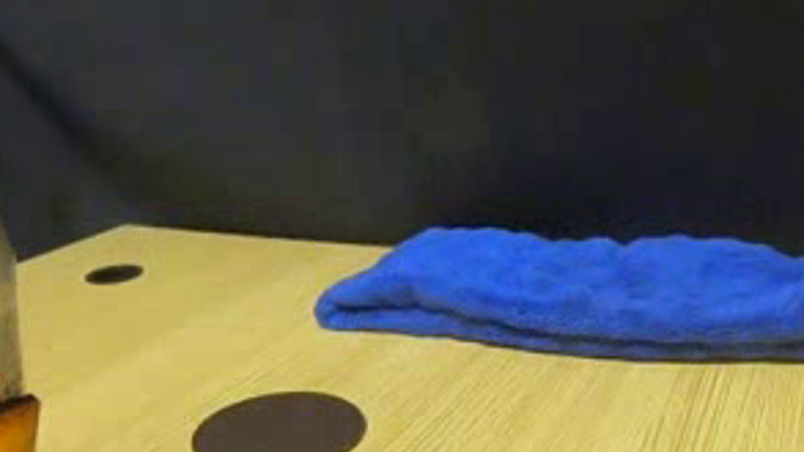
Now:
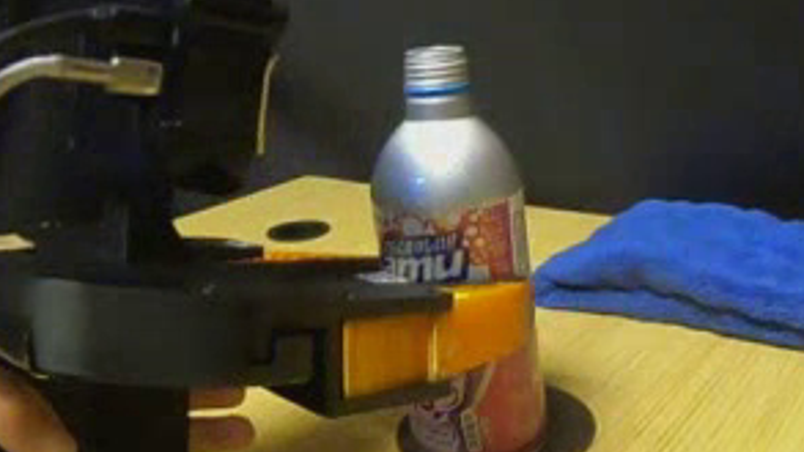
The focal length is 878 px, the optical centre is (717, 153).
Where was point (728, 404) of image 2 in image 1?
[483, 405]
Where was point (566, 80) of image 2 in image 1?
[348, 120]
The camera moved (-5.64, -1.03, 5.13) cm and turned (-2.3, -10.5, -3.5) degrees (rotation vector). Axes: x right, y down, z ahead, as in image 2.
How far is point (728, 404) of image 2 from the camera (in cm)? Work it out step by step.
Match in image 1: (483, 405)
Lens distortion: too large to triangulate
Depth by eye ~ 42.6 cm
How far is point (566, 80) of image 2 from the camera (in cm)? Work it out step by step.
Match in image 1: (348, 120)
Lens distortion: too large to triangulate
Depth by eye ~ 67.2 cm
